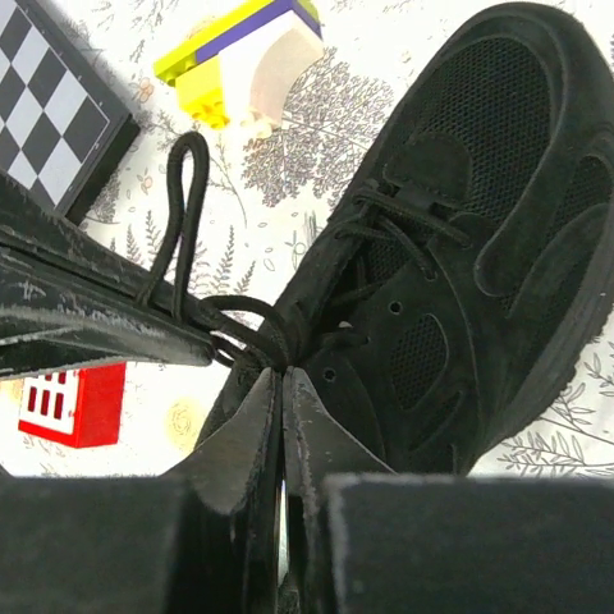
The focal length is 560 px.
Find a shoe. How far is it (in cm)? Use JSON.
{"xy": [445, 303], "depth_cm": 17.7}
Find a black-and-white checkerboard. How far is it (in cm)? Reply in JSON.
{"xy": [8, 83], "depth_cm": 43.6}
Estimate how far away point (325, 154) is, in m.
0.29
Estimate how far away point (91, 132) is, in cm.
37.1
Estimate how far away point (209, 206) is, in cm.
33.4
